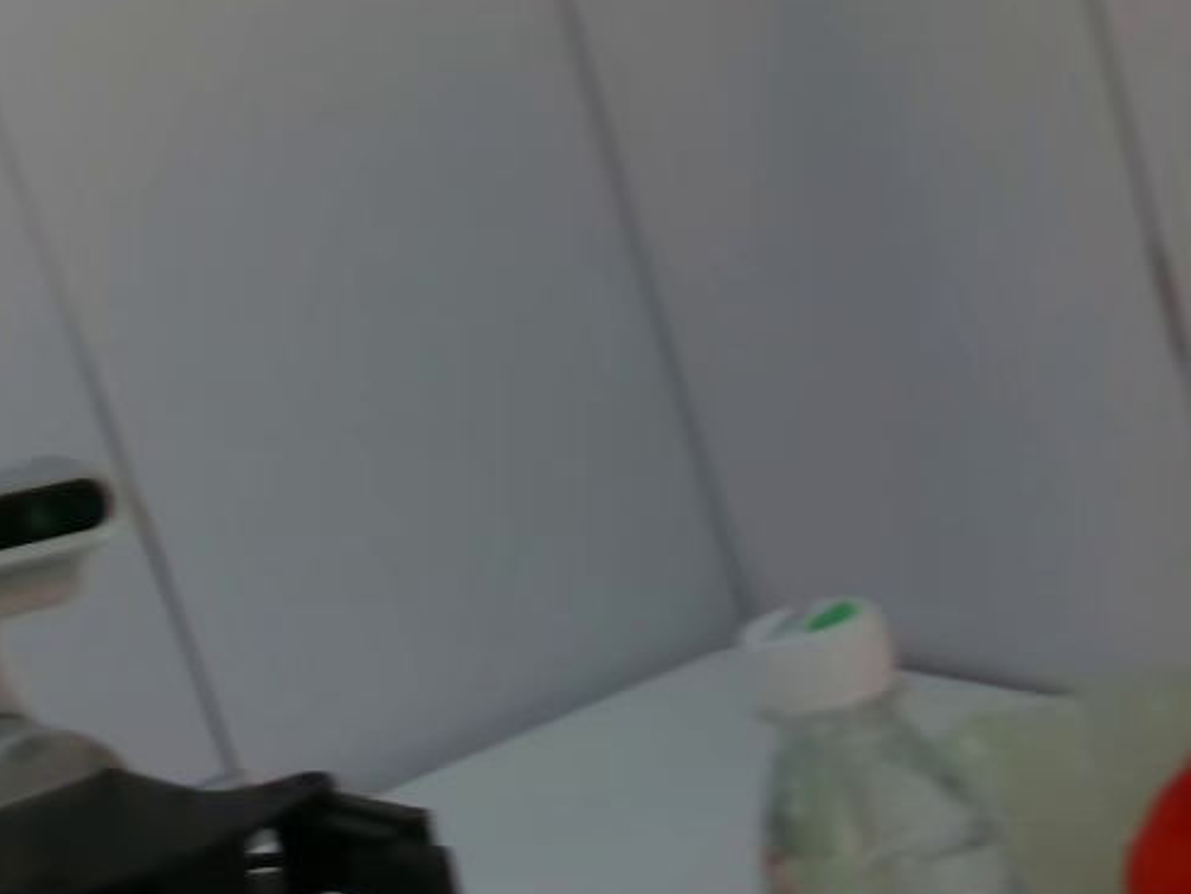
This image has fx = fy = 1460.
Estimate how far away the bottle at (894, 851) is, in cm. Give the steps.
Real size ≈ 5.2 cm
Edge pixels: (767, 886), (993, 825)
Size in the image = √((993 − 767)² + (886 − 825)²) = 234 px
Depth = focal length × real size ÷ size in the image = 1460 × 5.2 ÷ 234 = 32.4 cm
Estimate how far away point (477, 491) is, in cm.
91.7
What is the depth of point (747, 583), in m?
0.968
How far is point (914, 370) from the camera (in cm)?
74.3
